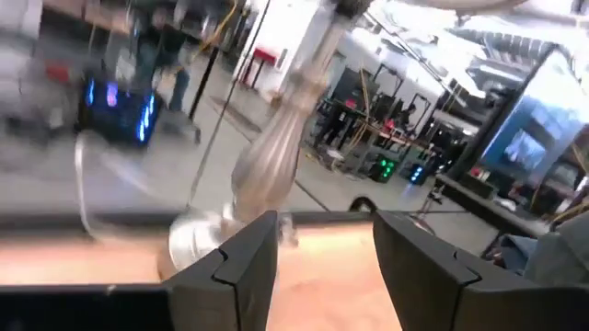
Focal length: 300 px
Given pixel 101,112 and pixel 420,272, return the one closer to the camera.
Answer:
Pixel 420,272.
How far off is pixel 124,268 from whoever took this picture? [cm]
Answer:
30.1 cm.
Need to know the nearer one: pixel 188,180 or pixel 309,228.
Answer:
Pixel 309,228.
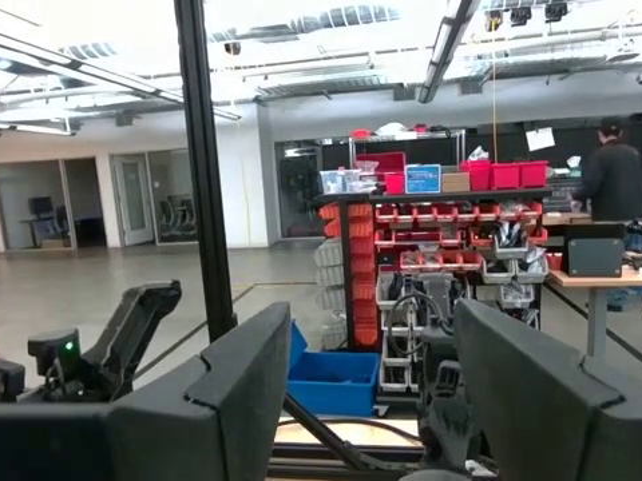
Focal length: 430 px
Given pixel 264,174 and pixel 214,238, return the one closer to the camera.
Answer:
Pixel 214,238.
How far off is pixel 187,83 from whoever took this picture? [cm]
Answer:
66.0 cm.
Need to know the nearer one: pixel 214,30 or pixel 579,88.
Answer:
Pixel 214,30.
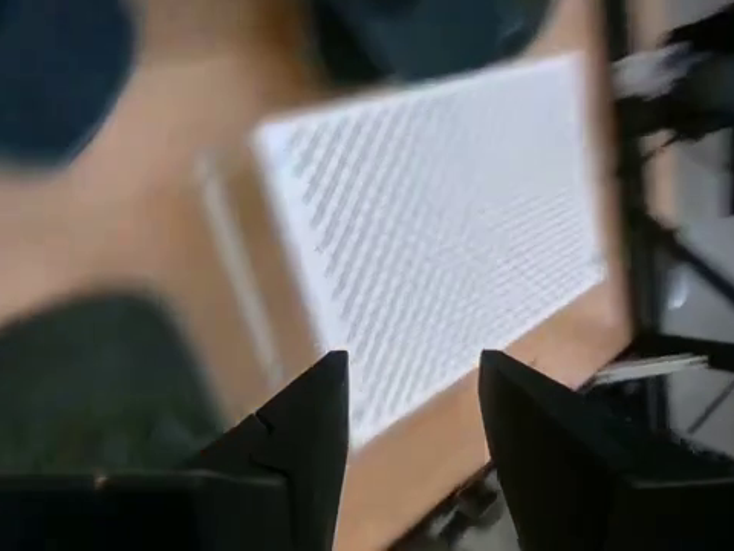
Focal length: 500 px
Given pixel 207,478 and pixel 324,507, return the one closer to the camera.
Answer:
Pixel 207,478.
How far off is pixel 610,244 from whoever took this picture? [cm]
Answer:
74.4 cm.
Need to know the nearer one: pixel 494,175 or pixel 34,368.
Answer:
Pixel 34,368.
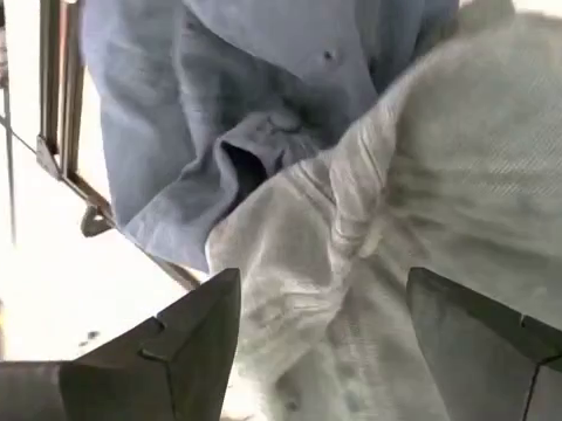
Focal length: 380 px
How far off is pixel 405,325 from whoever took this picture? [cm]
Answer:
13.7 cm.
